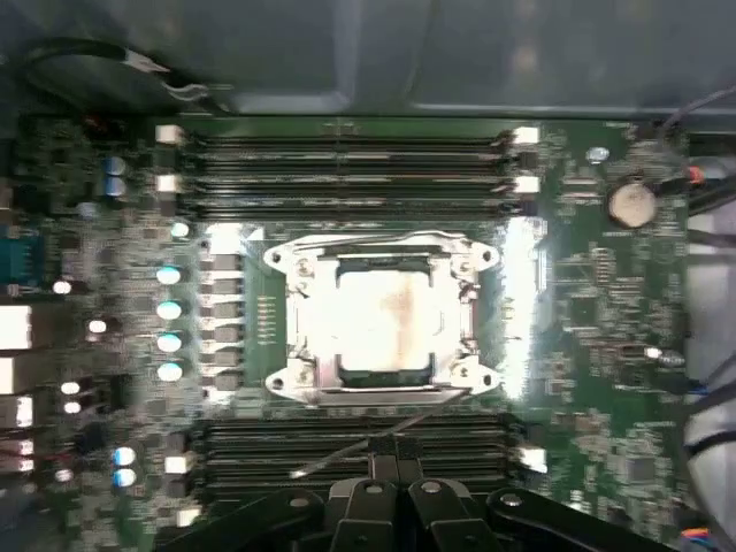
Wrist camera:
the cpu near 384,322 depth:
8 in
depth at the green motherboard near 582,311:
8 in
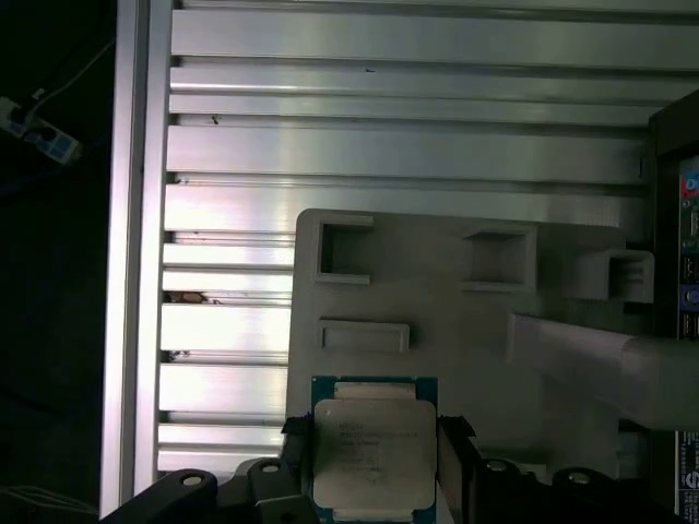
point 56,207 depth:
43 in
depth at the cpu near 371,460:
6 in
